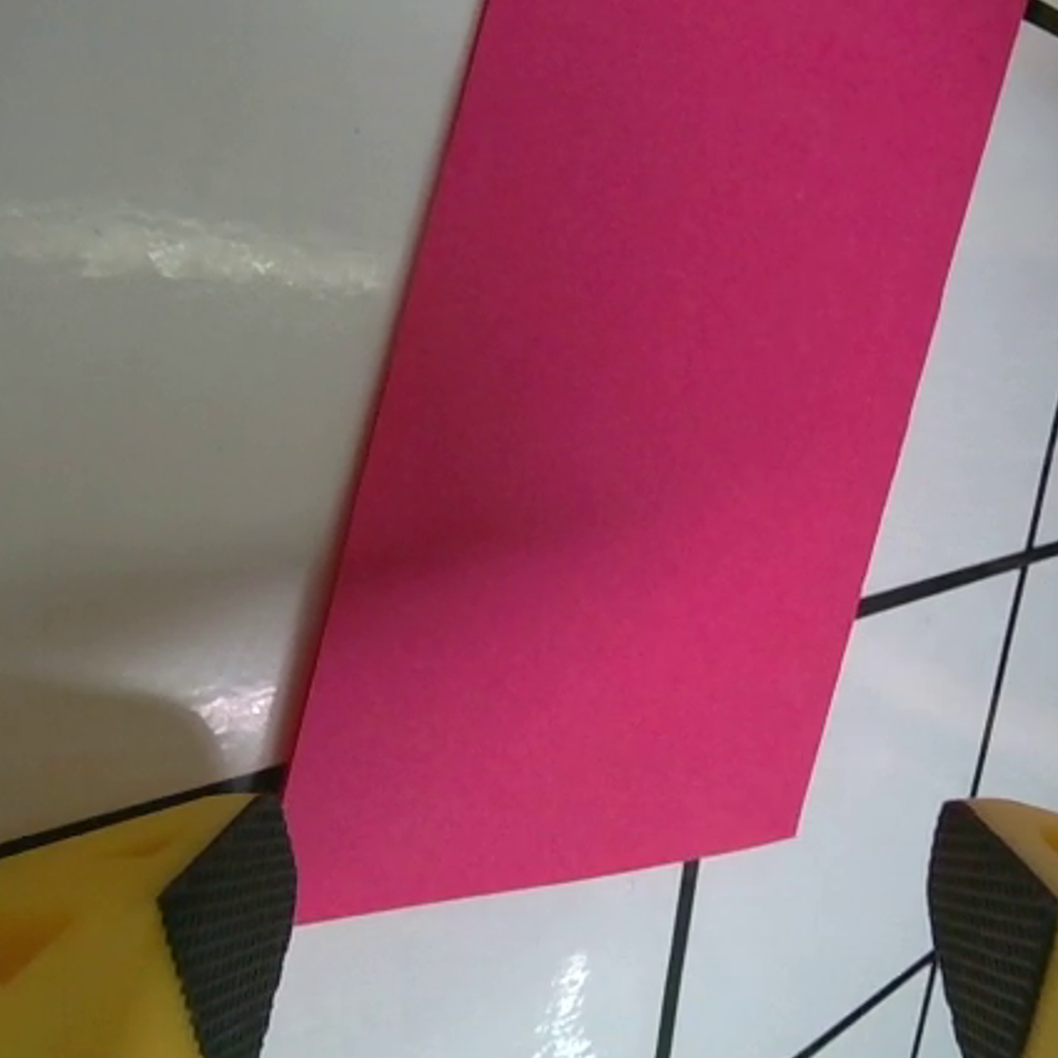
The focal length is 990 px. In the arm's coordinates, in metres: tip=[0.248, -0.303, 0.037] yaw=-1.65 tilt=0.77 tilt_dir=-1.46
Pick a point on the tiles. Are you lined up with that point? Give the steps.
Tiles: at (103, 378)
Going straight down, the gripper lands at: (442, 725)
Error right in the image ≈ -0.030 m
Error up in the image ≈ 0.045 m
Image right, in the arm's axes = (cos(yaw), sin(yaw)) = (cos(-1.65), sin(-1.65)) = (-0.079, -0.997)
Image up, in the arm's axes = (-sin(yaw), cos(yaw)) = (0.997, -0.079)
Move = error right × image right + error up × image up = -0.030 × (-0.079, -0.997) + 0.045 × (0.997, -0.079) = (0.047, 0.026) m
Target = tip + move = (0.248, -0.303) + (0.047, 0.026) = (0.295, -0.277) m
Length of the move = √(0.047² + 0.026²) = 0.054 m
Lined up (within 0.02 m)? 0.054 ≥ 0.02, so no
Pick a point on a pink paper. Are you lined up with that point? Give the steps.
Pink paper: at (679, 378)
Going straight down, the gripper lands at: (442, 725)
Error right in the image ≈ 0.037 m
Error up in the image ≈ 0.035 m
Image right, in the arm's axes = (cos(yaw), sin(yaw)) = (cos(-1.65), sin(-1.65)) = (-0.079, -0.997)
Image up, in the arm's axes = (-sin(yaw), cos(yaw)) = (0.997, -0.079)
Move = error right × image right + error up × image up = 0.037 × (-0.079, -0.997) + 0.035 × (0.997, -0.079) = (0.032, -0.040) m
Target = tip + move = (0.248, -0.303) + (0.032, -0.040) = (0.280, -0.343) m
Length of the move = √(0.032² + (-0.040)²) = 0.051 m
Lined up (within 0.02 m)? 0.051 ≥ 0.02, so no
